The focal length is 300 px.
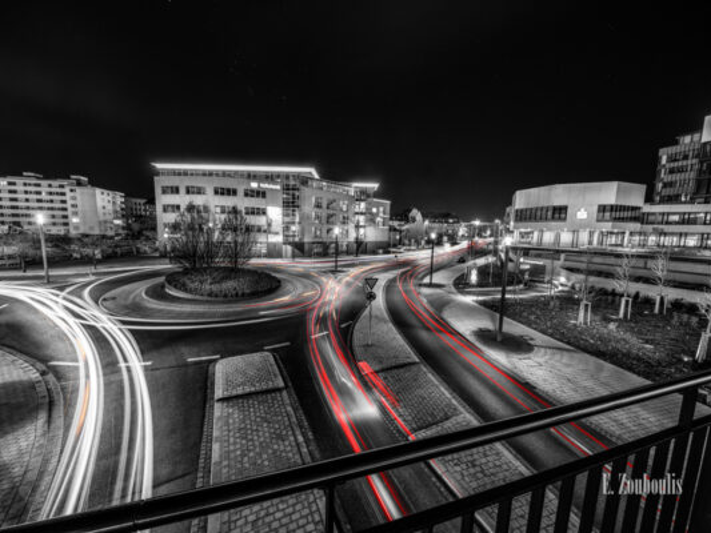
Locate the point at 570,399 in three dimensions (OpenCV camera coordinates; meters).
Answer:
(7.17, 4.46, 10.30)

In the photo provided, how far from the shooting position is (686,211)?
4811cm

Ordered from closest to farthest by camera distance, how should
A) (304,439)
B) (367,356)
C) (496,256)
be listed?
1. (304,439)
2. (367,356)
3. (496,256)

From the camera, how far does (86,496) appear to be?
5.92m

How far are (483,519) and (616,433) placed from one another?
5326 millimetres

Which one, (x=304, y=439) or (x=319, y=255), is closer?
(x=304, y=439)

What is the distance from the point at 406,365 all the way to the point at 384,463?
11.1 metres

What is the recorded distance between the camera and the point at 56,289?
68.6ft

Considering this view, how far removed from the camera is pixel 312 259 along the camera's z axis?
46836 millimetres

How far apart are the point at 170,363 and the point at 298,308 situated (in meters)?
8.67

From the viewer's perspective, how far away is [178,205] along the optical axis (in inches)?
1818

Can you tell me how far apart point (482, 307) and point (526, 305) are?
3.15m

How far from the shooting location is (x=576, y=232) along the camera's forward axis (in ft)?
154

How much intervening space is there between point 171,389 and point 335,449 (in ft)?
19.3

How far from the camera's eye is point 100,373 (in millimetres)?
10209

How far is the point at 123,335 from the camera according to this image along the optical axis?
1357cm

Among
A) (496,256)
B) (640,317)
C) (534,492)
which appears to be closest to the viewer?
(534,492)

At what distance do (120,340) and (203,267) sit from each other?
11259 millimetres

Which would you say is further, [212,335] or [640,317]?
[640,317]

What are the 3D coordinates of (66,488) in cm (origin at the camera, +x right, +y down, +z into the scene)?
(-603, 461, 603)

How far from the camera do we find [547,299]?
24.0m

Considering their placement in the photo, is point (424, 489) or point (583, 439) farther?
point (583, 439)

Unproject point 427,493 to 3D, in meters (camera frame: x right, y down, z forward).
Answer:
(1.54, 4.92, 6.53)
